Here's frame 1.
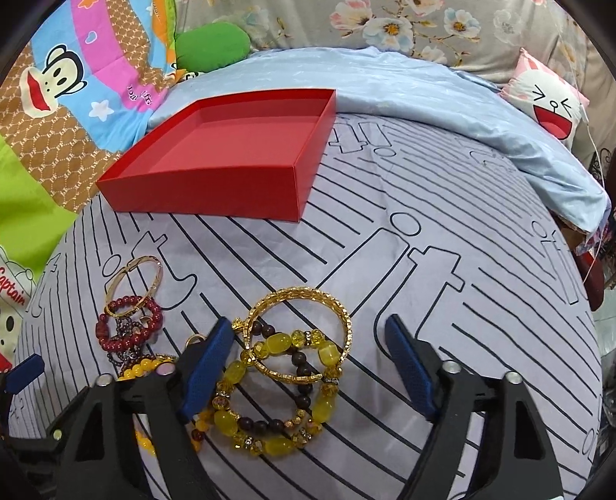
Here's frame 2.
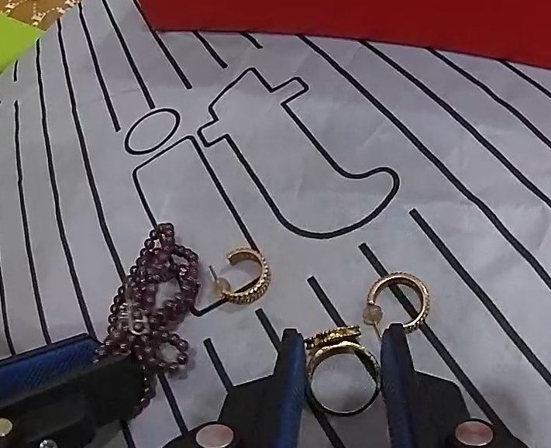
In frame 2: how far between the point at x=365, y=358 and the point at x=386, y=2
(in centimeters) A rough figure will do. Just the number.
13

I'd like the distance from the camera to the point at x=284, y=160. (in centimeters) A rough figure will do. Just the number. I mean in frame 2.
17

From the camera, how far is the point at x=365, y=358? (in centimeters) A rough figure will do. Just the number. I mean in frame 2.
12

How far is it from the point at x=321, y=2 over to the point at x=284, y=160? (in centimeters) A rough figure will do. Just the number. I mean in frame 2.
7

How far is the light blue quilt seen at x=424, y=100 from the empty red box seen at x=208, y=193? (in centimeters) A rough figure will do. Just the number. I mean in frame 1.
38

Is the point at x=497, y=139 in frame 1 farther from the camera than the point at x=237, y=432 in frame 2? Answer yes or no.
Yes

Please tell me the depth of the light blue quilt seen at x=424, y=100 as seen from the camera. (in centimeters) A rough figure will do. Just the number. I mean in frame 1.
31

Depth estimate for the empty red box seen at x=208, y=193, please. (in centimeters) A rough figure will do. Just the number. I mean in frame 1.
17

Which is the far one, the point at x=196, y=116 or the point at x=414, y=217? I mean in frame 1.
point at x=196, y=116

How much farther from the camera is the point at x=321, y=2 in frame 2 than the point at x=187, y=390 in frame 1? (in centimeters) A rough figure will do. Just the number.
12

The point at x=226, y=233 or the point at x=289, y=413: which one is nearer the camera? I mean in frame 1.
point at x=289, y=413

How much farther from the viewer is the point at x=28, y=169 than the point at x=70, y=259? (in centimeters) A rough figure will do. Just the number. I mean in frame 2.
4

